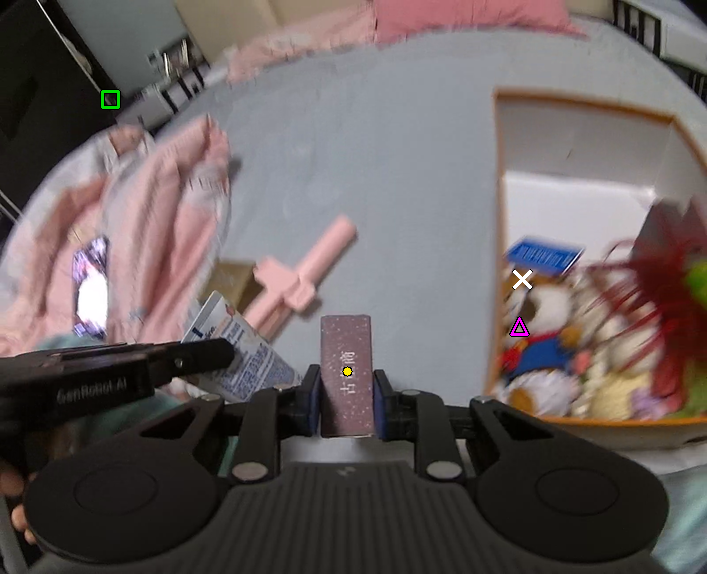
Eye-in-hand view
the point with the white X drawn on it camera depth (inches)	8.6
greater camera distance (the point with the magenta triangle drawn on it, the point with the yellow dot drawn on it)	point with the magenta triangle drawn on it
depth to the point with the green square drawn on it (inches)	57.3
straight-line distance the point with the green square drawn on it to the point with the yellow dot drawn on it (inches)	98.2
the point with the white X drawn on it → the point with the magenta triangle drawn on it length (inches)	1.5
